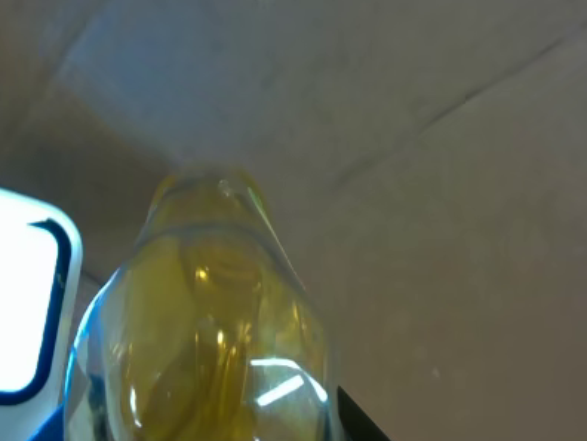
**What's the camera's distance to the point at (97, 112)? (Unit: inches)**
It's about 9.3 in away.

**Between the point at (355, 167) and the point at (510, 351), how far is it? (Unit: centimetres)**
Somewhere around 19.7 cm.

